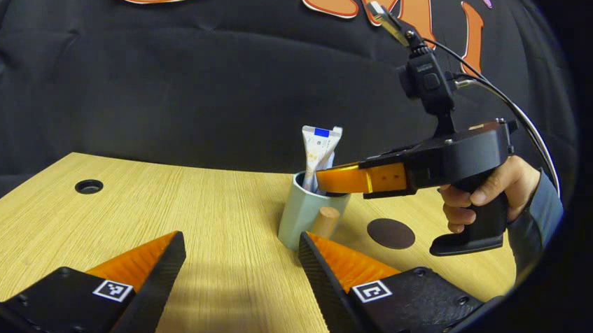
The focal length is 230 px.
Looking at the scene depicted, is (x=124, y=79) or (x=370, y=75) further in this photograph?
(x=370, y=75)

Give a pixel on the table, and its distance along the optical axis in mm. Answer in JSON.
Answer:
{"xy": [224, 217], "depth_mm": 337}

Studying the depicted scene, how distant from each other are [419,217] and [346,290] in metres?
0.436

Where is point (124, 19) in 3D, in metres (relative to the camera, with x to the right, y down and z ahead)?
(-0.323, -0.332, 0.250)

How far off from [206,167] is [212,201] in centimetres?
14.4

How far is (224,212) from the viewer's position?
35.1cm

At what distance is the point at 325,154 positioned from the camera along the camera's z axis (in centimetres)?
27.5

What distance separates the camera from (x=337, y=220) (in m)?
0.231

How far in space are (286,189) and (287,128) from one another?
150 mm

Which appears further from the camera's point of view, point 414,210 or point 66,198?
point 414,210

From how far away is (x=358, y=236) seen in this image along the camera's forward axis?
0.350m

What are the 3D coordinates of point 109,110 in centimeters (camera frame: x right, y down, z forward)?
(-39.8, -12.9, 34.5)

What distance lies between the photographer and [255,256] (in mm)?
275

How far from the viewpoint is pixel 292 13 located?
13.48 inches

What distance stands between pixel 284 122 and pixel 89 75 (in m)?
0.459

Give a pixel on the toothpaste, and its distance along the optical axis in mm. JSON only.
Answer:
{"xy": [320, 152], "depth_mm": 274}

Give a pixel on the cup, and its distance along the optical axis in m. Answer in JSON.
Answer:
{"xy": [302, 212], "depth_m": 0.274}

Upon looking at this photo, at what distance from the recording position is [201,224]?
0.307 metres

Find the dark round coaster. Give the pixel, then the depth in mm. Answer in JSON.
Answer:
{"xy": [391, 233], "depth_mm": 366}

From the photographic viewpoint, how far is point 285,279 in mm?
246
